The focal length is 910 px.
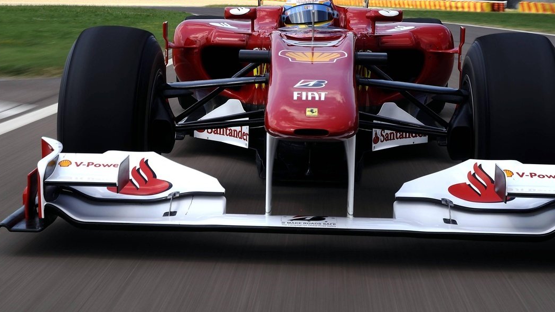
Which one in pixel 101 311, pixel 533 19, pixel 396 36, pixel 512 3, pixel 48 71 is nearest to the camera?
pixel 101 311

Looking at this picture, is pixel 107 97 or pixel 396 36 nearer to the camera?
pixel 107 97

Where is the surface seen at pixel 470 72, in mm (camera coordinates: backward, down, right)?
(-5006, -461, 1056)

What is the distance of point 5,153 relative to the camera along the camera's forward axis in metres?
6.25

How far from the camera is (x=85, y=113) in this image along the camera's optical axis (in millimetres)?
4601

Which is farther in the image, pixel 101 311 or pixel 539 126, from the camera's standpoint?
pixel 539 126

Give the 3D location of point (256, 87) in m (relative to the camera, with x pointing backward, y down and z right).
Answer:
(-6.12, -0.46, -0.14)

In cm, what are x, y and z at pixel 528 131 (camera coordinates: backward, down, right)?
(-453, -12, 123)

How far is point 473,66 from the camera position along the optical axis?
4.95 metres

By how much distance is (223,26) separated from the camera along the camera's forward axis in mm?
6726

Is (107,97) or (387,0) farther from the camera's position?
(387,0)

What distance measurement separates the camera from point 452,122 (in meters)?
5.11

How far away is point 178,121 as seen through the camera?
6110mm

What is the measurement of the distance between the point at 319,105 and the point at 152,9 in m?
47.1

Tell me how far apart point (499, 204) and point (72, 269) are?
186 centimetres

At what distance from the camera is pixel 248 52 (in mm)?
5067

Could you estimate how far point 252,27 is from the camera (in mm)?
6678

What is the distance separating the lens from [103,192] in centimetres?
416

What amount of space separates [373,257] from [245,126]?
1.99 metres

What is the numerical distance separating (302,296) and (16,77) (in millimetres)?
9044

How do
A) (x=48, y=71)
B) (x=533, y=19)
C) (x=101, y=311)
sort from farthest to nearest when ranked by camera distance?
(x=533, y=19)
(x=48, y=71)
(x=101, y=311)

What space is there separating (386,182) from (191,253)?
6.25 ft

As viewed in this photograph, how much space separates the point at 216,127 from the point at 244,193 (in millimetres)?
444
